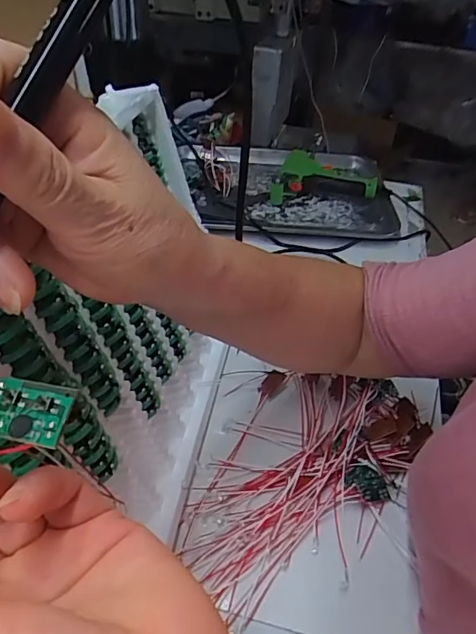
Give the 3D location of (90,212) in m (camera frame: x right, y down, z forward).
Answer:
(-0.051, -0.036, 0.170)

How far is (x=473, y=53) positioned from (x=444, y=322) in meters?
2.132

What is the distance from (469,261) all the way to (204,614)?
257 millimetres

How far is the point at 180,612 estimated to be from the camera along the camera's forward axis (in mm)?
154

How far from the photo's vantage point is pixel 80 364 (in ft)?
0.923

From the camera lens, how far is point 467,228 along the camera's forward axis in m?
2.166

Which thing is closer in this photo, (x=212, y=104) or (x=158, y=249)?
(x=158, y=249)

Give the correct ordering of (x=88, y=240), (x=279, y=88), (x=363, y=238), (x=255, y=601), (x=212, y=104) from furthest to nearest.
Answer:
1. (x=212, y=104)
2. (x=279, y=88)
3. (x=363, y=238)
4. (x=255, y=601)
5. (x=88, y=240)

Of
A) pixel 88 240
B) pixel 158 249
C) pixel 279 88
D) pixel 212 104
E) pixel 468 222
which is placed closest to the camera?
pixel 88 240

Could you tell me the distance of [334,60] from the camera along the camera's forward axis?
2122mm

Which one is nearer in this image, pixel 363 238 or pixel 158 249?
pixel 158 249

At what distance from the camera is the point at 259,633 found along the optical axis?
1.058 ft

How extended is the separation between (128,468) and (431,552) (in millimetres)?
194

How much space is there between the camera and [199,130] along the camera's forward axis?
91.7 centimetres

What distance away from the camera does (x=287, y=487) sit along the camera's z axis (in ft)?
1.249

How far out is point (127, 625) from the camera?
0.149 meters

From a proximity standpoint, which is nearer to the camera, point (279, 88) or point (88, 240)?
point (88, 240)

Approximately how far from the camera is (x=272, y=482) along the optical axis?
39.5 centimetres

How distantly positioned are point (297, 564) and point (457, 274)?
0.229 metres

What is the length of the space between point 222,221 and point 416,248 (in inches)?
10.79

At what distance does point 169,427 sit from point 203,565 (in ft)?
0.340

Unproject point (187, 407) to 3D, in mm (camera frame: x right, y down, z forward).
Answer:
(-44, 79, 430)

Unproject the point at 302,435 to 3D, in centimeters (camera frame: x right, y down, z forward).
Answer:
(5.5, 10.2, 42.4)
